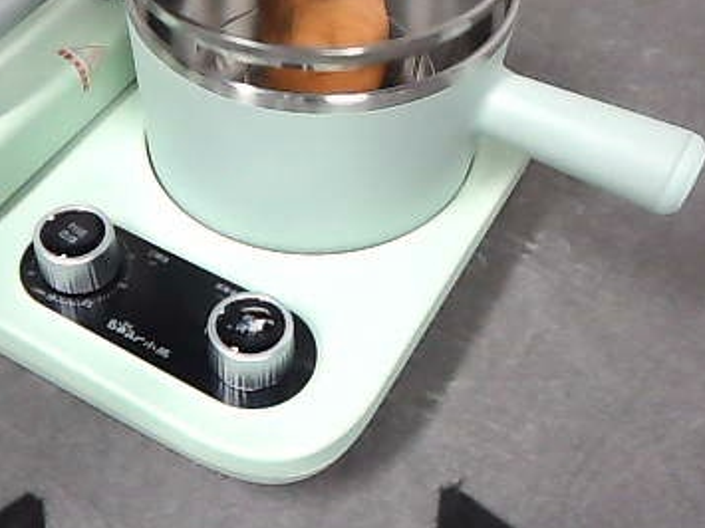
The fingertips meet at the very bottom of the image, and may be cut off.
How far do the arm's fingertips sit from the orange-brown potato at column 320, row 8? Measure in centimeters. Round it. Leave out the unit. 27
